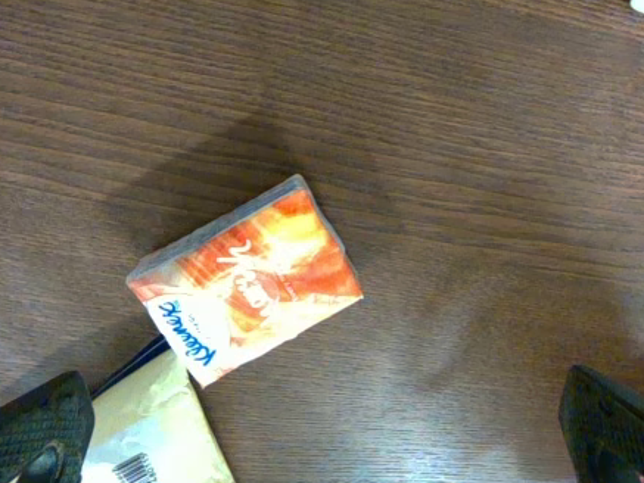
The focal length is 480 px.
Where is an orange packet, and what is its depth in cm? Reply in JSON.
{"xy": [251, 279], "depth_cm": 17.3}
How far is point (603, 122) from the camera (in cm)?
20.7
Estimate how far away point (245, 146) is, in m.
0.193
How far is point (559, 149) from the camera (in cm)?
20.8
